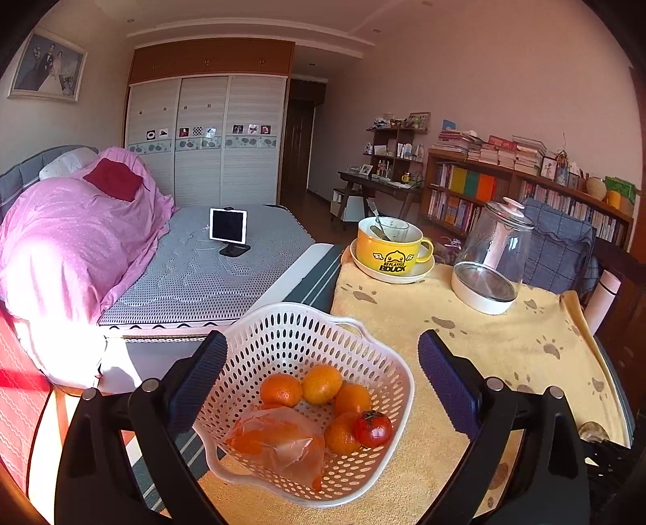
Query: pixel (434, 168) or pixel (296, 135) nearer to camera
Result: Pixel (434, 168).
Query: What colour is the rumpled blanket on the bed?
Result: Pink
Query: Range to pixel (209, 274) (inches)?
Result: 41.8 inches.
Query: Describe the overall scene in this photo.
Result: A gripper reaches over a table in a bedroom, where a plastic basket holds fruit next to a cup and a glass pitcher. Behind the table are a bed with rumpled bedding, a wardrobe with sliding doors and a framed picture on the wall. Shelves full of books and a desk stand along the right side.
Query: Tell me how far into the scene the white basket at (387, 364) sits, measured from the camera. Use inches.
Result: 8.5 inches.
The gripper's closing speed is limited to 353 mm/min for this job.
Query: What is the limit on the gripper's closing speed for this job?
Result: The gripper's closing speed is limited to 353 mm/min.
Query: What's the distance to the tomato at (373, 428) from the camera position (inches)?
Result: 5.6 inches.
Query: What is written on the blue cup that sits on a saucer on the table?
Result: The cup on the saucer is yellow, not blue, and it has a duck design with lettering that appears to include "DUCK".
